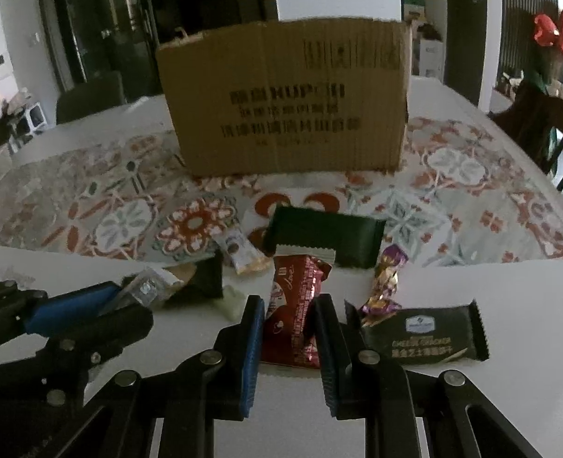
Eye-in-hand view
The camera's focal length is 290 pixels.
Q: If I drew a straight line from the purple-gold candy seen at (384, 282) to point (258, 121), how long would it be? Tell me briefly.
A: approx 181 mm
Q: How far into the scene is the black cheese cracker packet seen at (424, 336), counting from the camera? Tell me briefly.
A: Estimated at 140 mm.
Q: in the picture how much farther away the small gold-white snack seen at (238, 251) is than the purple-gold candy seen at (384, 282)
Answer in a sentence.
A: My estimate is 45 mm.
Q: what depth is the dark green packet seen at (323, 235) at
Answer in a sentence.
A: The depth is 211 mm.
